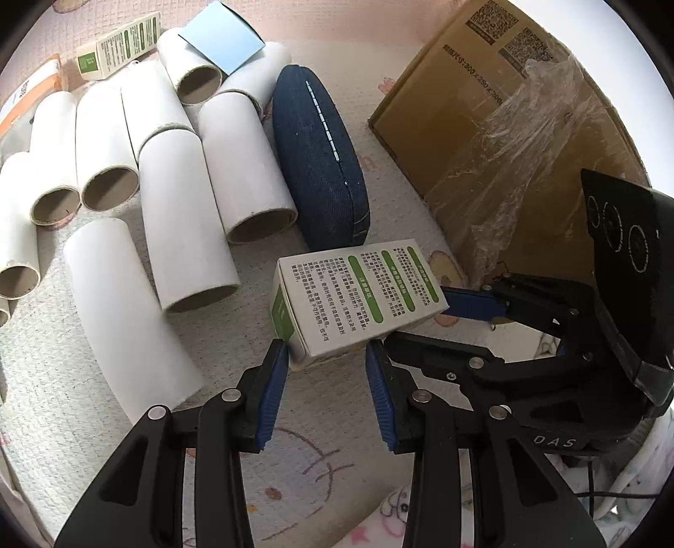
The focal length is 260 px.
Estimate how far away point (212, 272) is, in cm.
10.6
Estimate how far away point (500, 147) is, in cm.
14.4
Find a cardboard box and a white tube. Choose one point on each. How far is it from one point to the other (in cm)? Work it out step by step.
Cardboard box: at (338, 299), depth ≈ 11.6 cm
White tube: at (235, 181), depth ≈ 12.1 cm
Difference across the image ≈ 8.0 cm
Depth difference = 12.1 - 11.6 = 0.5 cm
Distance = √(difference across the image² + depth difference²) = √(8.0² + 0.5²) = 8.0 cm
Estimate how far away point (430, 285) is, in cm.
13.6
